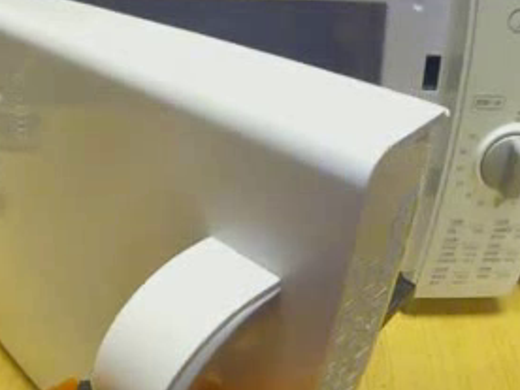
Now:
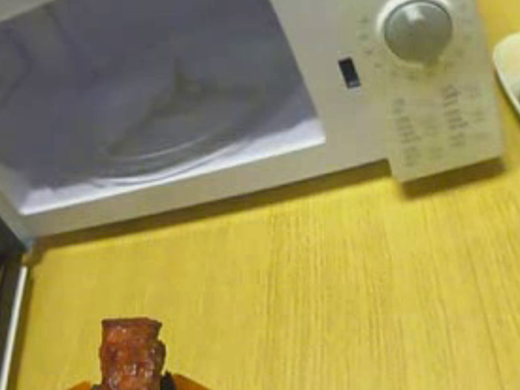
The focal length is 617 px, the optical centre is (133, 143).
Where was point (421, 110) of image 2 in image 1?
[471, 235]
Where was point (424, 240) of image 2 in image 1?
[424, 356]
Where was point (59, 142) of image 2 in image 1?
hidden
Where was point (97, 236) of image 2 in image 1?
hidden
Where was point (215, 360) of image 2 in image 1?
out of view
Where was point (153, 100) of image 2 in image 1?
hidden
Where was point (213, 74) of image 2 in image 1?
hidden
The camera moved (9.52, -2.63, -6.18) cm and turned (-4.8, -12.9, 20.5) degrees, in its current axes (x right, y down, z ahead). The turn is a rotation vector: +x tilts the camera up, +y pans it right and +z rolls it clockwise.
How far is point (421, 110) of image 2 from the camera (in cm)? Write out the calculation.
Match in image 1: (471, 235)
Lens distortion: too large to triangulate
Estimated depth ≈ 33.4 cm
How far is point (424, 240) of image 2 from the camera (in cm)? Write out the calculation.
Match in image 1: (424, 356)
Lens distortion: too large to triangulate
Estimated depth ≈ 33.6 cm
